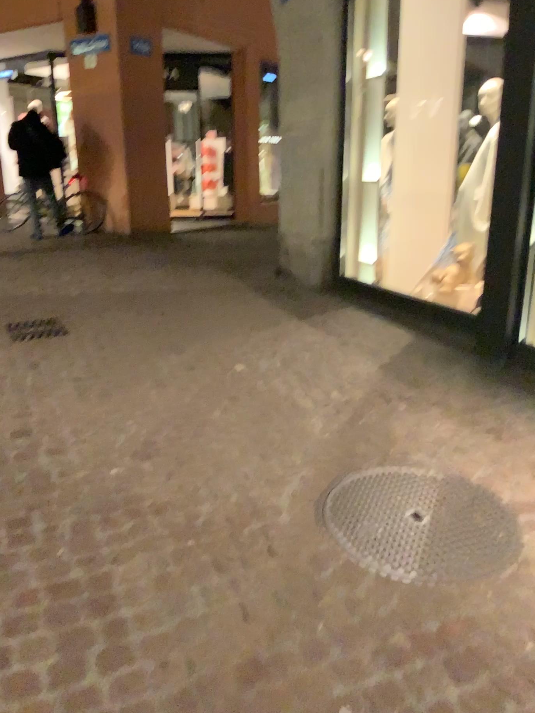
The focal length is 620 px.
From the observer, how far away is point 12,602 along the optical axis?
1882mm

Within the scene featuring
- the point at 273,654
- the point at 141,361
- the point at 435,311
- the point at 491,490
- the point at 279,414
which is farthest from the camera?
the point at 435,311

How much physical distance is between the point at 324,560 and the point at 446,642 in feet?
1.57

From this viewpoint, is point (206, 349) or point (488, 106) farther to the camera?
point (206, 349)

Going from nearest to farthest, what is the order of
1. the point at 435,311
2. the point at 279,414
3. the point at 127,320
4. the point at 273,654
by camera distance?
the point at 273,654
the point at 279,414
the point at 435,311
the point at 127,320

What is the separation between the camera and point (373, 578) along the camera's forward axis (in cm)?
203

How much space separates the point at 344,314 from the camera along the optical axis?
16.2 ft

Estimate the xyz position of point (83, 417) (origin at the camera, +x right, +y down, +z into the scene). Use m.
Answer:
(-0.92, 0.30, 3.11)

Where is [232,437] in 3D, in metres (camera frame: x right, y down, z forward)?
(-0.16, 0.38, 2.94)

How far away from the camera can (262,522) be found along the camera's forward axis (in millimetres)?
2307

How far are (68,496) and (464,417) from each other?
1948 millimetres

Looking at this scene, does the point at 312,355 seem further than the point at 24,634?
Yes

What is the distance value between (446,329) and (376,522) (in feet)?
7.04

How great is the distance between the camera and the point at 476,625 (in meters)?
1.84

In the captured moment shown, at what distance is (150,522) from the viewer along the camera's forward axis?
90.4 inches

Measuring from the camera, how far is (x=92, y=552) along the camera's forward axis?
2.13 metres

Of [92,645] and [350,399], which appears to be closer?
[92,645]

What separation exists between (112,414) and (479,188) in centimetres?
240

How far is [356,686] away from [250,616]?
0.37m

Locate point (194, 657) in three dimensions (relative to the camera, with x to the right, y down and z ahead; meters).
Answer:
(-0.20, 0.83, 1.71)

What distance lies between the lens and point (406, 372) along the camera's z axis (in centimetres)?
374

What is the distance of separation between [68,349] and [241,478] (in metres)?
1.98

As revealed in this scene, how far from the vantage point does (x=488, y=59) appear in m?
3.42
